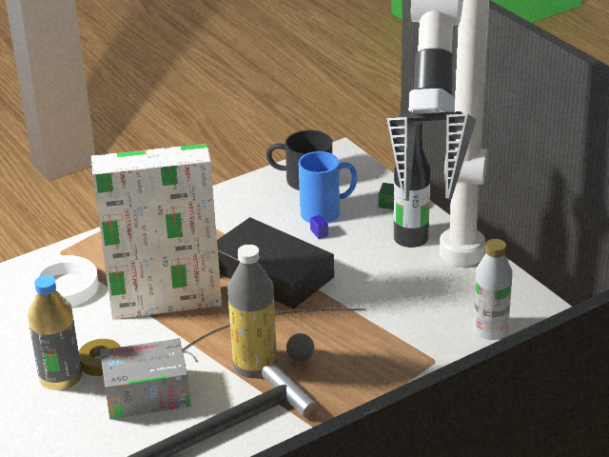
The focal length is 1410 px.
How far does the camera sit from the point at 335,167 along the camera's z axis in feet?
7.902

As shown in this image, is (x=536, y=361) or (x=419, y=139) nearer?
(x=536, y=361)

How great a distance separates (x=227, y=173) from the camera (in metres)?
4.021

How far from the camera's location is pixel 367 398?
6.827ft

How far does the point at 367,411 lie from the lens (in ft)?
5.710

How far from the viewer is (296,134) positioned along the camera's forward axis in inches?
100.77

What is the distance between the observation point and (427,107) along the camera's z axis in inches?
72.04

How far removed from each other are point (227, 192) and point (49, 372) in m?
0.580

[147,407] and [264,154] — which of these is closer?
[147,407]

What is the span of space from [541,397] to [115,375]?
1.997 feet

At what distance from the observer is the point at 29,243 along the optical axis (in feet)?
12.350

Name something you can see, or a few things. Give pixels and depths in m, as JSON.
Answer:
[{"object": "box", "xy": [280, 260], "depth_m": 2.288}]

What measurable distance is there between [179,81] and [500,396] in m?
2.771

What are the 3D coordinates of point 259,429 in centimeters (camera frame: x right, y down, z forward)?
(-6.5, 29.0, 203.2)

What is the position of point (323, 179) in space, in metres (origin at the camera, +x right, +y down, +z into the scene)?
(0.032, -0.083, 2.402)

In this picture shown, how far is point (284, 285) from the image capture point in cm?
224.6

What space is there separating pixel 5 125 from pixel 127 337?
2.213 meters

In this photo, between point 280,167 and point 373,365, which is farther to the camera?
point 280,167
